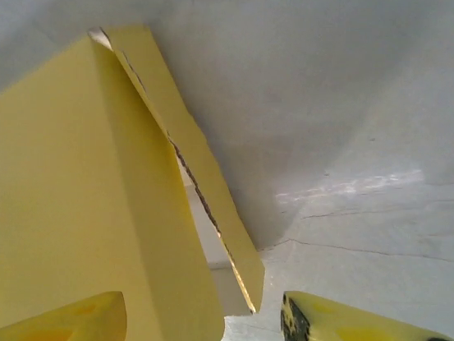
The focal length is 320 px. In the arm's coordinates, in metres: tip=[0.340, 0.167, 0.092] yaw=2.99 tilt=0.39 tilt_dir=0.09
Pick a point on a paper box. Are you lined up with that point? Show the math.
Paper box: at (90, 124)
Spot straight below the gripper: (261, 181)
Offset right in the picture ≈ -0.054 m
Offset up in the picture ≈ 0.038 m
Picture right, in the arm's axes = (cos(yaw), sin(yaw)) = (cos(2.99), sin(2.99)) = (-0.989, 0.151)
Picture up, in the arm's axes = (-sin(yaw), cos(yaw)) = (-0.151, -0.989)
Move = offset right · picture right + offset up · picture up = -0.054 · (-0.989, 0.151) + 0.038 · (-0.151, -0.989) = (0.048, -0.046) m
Goal = tip + move = (0.340, 0.167) + (0.048, -0.046) = (0.388, 0.121) m
Distance to move = √(0.048² + (-0.046)²) = 0.066 m
Lined up (within 0.02 m)? 0.066 ≥ 0.02, so no
